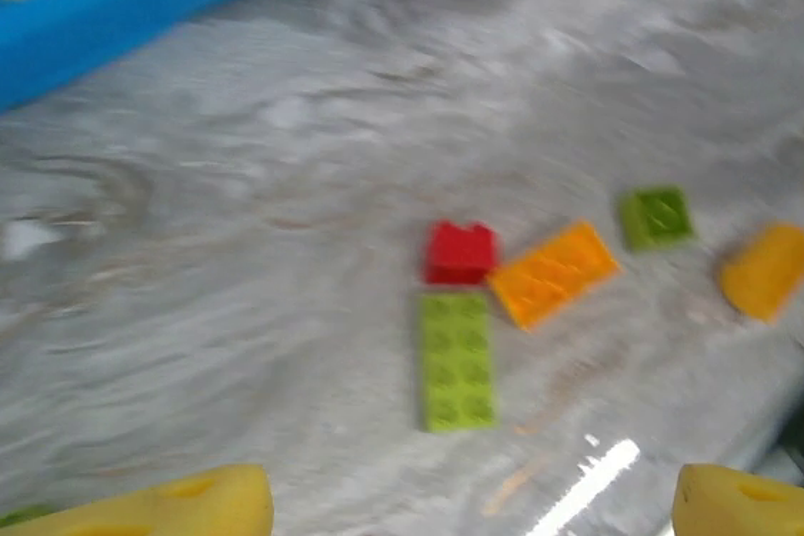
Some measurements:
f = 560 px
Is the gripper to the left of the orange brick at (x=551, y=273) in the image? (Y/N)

Y

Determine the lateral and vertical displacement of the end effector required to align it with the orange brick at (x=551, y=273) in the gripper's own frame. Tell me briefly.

Shift 41 millimeters to the right and 44 millimeters down.

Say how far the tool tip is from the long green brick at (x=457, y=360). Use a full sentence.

The distance separating the long green brick at (x=457, y=360) from the fingertips is 168 millimeters.

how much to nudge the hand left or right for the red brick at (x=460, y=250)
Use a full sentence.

The lateral move that lines the hand up with the red brick at (x=460, y=250) is 5 millimeters to the left.

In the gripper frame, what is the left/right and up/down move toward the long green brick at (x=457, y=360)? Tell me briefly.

Move 6 millimeters to the left and 72 millimeters down.

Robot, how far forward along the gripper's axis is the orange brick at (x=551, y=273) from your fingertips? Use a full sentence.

Only counting the approach direction, the orange brick at (x=551, y=273) is forward of the fingertip plane by 188 millimeters.

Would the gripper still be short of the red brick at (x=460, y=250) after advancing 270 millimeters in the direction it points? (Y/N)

N

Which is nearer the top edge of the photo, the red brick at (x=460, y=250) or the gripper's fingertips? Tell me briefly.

The red brick at (x=460, y=250) is closer to the top edge than the gripper's fingertips.

